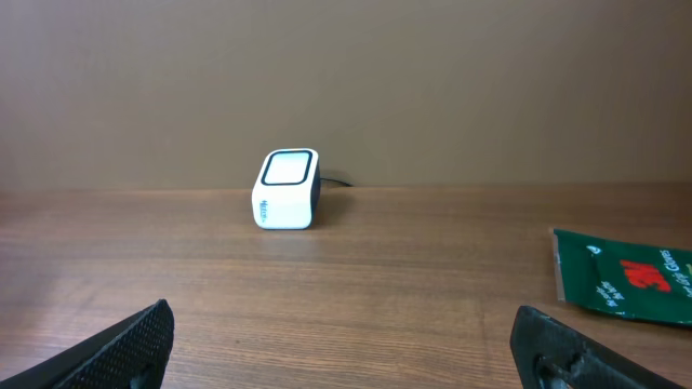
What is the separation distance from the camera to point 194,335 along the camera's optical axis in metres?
0.346

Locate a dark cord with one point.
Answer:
(337,180)

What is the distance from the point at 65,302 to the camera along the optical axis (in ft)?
1.350

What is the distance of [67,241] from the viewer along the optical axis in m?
0.547

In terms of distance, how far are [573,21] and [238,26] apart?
1.602ft

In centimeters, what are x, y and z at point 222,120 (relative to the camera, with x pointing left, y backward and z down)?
(21.5, -62.5, -13.0)

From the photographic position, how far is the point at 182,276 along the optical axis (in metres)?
0.437

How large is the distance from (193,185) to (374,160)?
1.199 feet

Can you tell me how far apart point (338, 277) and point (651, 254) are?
346 mm

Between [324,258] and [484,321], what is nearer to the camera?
[484,321]

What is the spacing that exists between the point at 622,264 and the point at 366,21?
0.448 meters

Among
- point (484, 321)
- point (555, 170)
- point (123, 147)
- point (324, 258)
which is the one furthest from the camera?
point (123, 147)

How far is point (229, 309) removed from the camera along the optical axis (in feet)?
1.236

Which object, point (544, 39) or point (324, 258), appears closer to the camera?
point (324, 258)

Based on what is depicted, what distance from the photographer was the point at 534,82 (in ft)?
1.701

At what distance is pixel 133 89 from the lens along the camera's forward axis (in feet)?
2.055

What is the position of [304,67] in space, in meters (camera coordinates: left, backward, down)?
(0.062, -0.562, -0.202)

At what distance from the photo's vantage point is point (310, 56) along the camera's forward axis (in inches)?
21.77
